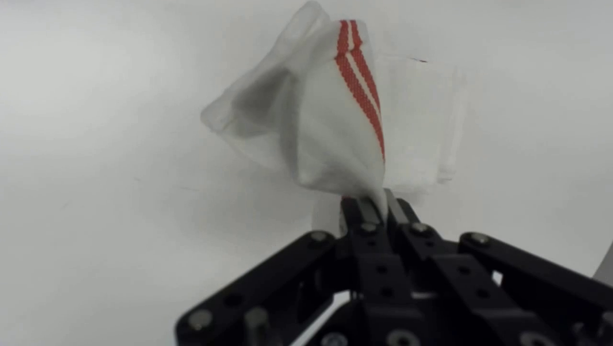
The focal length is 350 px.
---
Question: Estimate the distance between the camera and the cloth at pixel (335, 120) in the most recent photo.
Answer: 6.2 inches.

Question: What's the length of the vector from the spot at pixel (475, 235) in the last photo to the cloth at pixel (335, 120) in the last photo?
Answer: 2.9 inches.

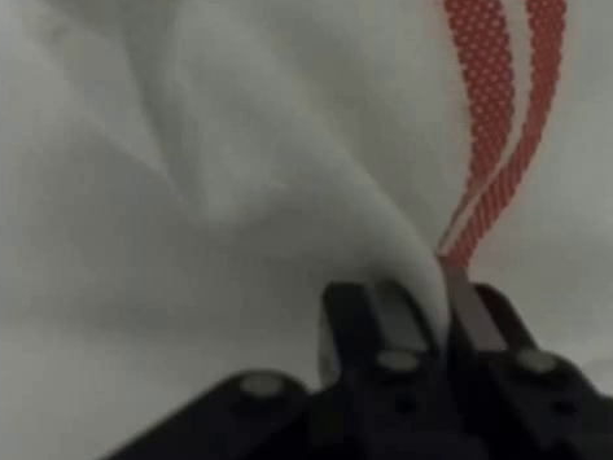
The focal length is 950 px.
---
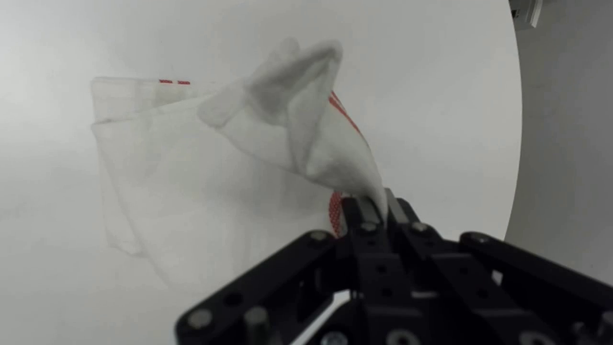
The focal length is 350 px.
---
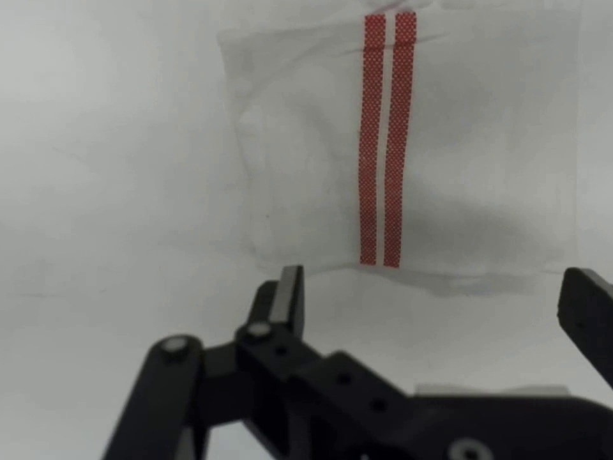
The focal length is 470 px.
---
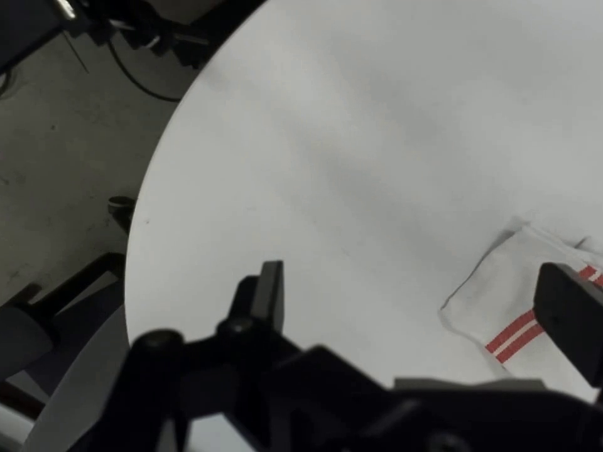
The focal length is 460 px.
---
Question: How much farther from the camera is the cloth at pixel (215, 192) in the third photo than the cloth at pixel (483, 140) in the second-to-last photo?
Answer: 2.1 inches.

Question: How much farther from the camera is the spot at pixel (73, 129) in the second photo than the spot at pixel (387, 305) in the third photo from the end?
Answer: 5.7 inches.

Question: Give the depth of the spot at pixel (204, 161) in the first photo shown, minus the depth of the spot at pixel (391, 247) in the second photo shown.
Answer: 8.2 inches.

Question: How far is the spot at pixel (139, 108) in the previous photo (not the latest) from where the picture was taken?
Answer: 9.9 inches.

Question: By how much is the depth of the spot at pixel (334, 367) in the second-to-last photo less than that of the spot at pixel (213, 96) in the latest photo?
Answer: 14.5 inches.

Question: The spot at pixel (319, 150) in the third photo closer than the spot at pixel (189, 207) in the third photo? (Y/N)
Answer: Y.

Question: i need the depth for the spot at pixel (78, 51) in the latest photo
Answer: 53.1 inches.

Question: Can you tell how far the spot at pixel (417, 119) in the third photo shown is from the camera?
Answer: 15.4 inches.

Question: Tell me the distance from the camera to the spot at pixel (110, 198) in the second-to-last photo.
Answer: 10.3 inches.

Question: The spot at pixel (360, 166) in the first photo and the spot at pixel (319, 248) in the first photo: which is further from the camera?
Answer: The spot at pixel (360, 166) in the first photo.

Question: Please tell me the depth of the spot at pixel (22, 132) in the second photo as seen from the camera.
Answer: 8.9 inches.

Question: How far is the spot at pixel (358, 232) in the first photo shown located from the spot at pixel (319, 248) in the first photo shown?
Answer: 0.8 inches.

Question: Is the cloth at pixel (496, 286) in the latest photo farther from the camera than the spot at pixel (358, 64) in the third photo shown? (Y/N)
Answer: Y.

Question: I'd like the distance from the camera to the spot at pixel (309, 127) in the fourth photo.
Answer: 10.3 inches.

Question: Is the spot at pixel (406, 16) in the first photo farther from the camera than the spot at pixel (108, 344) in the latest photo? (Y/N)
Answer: N.

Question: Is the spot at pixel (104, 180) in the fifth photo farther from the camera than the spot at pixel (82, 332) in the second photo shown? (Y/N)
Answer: Y.

